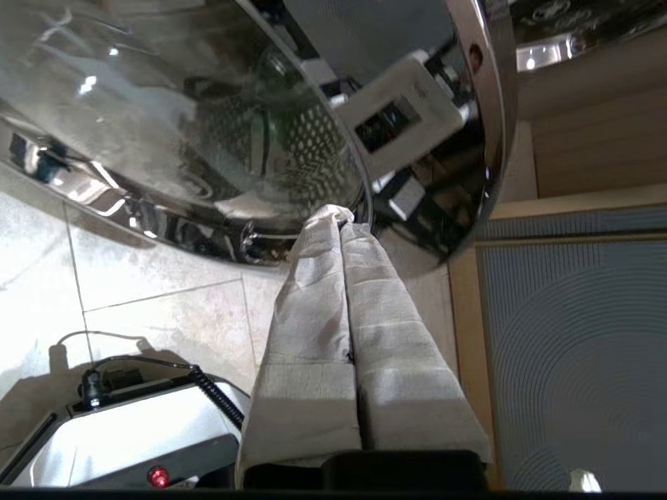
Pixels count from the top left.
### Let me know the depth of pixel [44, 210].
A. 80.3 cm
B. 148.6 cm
A. 80.3 cm

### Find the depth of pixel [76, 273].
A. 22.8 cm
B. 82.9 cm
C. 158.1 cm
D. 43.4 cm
B. 82.9 cm

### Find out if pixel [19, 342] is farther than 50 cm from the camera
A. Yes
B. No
A. Yes

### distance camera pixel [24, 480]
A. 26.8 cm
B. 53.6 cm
B. 53.6 cm

